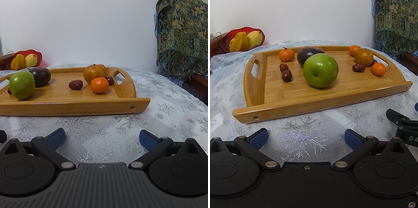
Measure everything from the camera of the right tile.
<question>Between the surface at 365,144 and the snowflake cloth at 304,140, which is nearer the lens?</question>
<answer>The surface at 365,144</answer>
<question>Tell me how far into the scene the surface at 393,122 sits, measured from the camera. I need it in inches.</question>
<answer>Approx. 6.4 in</answer>
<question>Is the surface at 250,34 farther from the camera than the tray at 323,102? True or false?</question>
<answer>True</answer>
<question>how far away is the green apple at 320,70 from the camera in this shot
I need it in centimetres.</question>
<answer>Approx. 17.9 cm</answer>
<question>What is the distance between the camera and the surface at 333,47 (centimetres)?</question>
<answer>Approx. 37.3 cm</answer>
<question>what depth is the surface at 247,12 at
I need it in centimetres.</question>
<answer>Approx. 42.8 cm</answer>
